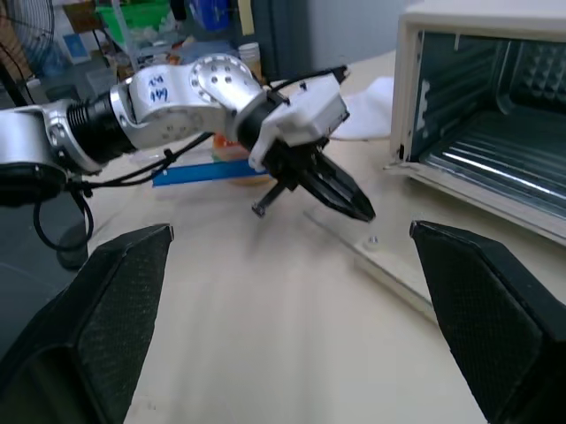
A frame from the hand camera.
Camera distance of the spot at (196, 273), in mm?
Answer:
340 millimetres or so.
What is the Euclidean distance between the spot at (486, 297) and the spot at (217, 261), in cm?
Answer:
roughly 29.9 centimetres
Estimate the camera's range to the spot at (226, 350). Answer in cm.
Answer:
26.9 centimetres or so.
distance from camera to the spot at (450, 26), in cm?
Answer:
Around 28.5 centimetres.
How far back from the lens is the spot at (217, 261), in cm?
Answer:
That's 34.9 centimetres.
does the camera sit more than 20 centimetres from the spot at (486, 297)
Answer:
no
